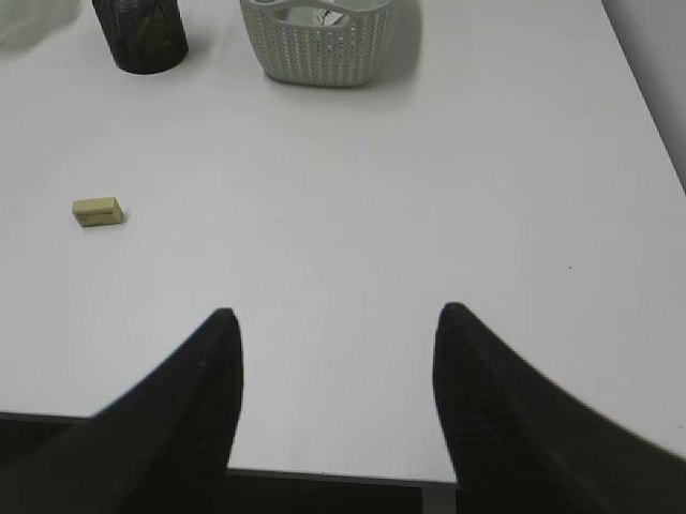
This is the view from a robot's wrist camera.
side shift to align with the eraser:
18.2 centimeters left
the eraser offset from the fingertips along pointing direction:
28.6 centimeters
